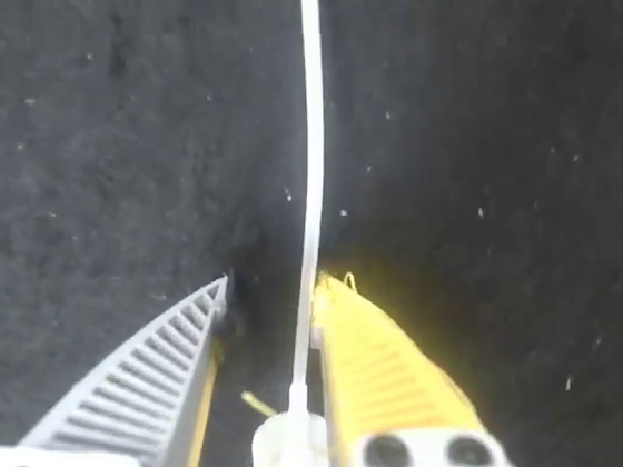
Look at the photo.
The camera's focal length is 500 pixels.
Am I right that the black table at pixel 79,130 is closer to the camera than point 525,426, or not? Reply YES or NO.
YES
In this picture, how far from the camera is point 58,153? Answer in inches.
Approx. 4.6 inches
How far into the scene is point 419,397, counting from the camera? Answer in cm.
Approx. 8.8 centimeters
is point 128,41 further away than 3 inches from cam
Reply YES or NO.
YES
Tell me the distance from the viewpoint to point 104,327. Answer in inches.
Approx. 5.0 inches
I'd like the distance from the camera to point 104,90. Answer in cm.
Approx. 11.4 centimeters
